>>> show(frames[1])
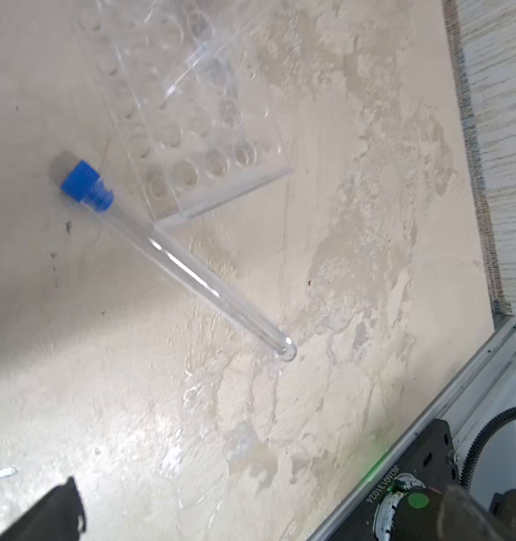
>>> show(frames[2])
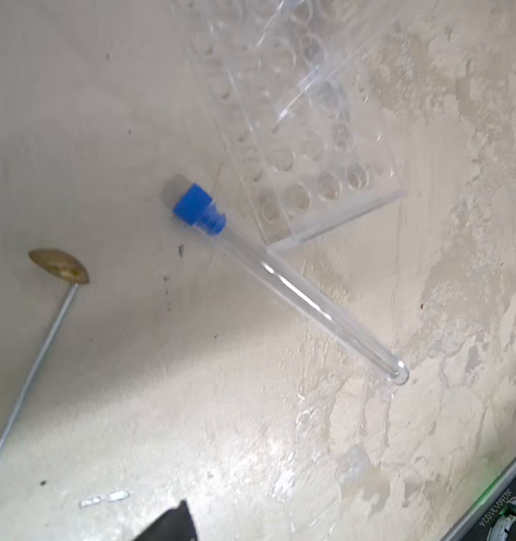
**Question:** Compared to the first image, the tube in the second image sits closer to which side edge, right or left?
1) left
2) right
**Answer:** 2

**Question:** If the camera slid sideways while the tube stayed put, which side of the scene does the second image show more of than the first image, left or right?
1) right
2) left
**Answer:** 2

